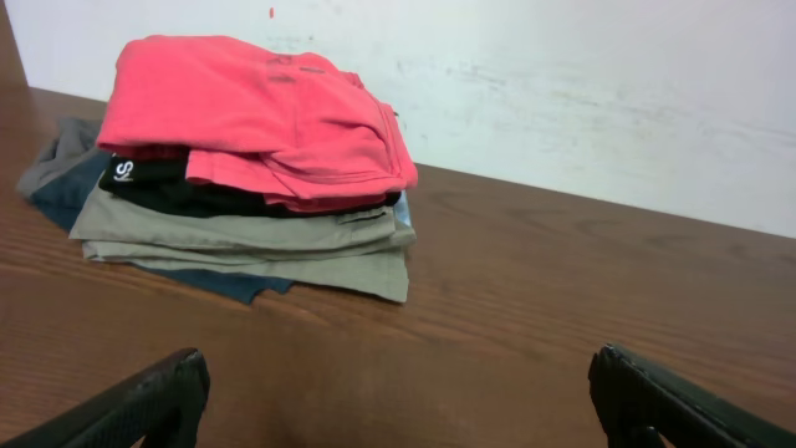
What would it take, sideways and vertically, for the arm to point at the red cloth located at column 282, row 126?
A. 3 inches to the right / 0 inches up
B. 3 inches to the left / 0 inches up
Answer: B. 3 inches to the left / 0 inches up
gripper pushed 4.6 inches where it points... still short of the red cloth located at column 282, row 126?
A. Yes
B. No
Answer: A. Yes
